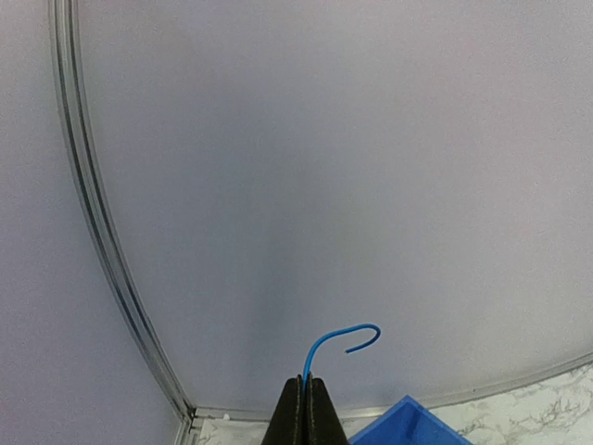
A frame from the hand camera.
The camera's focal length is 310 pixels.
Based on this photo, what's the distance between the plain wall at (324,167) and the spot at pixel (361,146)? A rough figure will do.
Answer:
5 centimetres
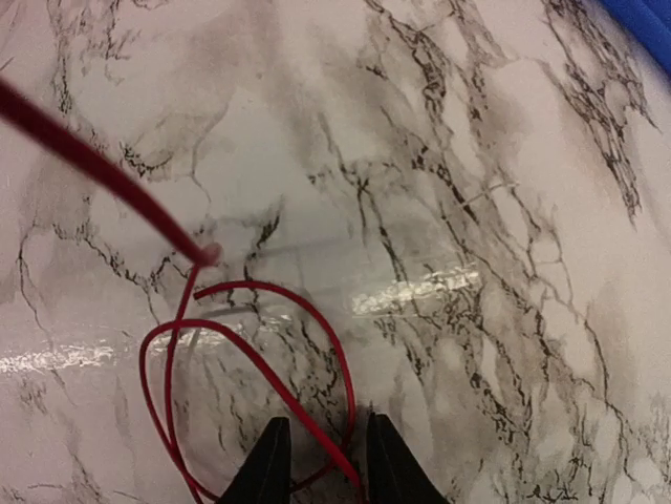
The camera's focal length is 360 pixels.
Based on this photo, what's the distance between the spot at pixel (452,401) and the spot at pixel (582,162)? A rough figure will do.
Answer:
10 centimetres
